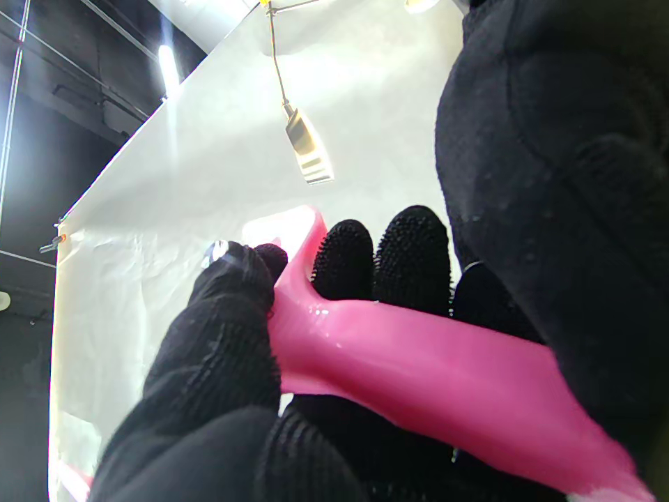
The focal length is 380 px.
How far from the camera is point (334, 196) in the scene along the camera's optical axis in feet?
2.46

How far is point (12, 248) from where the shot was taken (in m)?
2.48

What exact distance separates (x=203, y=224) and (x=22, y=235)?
2.62 meters

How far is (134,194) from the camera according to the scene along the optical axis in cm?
103.9

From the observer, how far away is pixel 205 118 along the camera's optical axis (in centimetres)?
93.8

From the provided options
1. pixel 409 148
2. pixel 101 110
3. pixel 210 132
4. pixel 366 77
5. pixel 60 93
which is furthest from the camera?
pixel 101 110

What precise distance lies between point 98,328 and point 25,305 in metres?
2.17

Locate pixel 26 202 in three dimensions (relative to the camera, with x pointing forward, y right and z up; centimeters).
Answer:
(273.3, -236.1, 37.3)

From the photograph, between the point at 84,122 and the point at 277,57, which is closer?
the point at 277,57

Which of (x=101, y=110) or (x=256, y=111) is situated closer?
(x=256, y=111)

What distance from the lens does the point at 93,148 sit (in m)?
3.62

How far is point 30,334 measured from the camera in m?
2.35

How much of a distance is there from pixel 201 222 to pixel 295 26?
48.0 centimetres

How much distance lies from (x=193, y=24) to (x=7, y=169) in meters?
3.03

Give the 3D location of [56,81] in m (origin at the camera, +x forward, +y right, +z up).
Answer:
(3.558, -2.745, 1.674)

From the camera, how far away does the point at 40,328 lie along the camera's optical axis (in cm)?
242.9

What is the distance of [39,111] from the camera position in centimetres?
324.2

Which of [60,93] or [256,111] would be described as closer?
[256,111]

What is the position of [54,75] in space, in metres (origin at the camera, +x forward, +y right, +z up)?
(3.566, -2.773, 1.735)

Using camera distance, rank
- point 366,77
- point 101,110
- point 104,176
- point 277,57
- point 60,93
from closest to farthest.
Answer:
point 366,77, point 277,57, point 104,176, point 60,93, point 101,110

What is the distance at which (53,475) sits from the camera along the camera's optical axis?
728 mm

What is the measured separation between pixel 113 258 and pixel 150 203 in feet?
0.57

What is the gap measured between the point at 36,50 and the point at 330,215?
434.9 centimetres
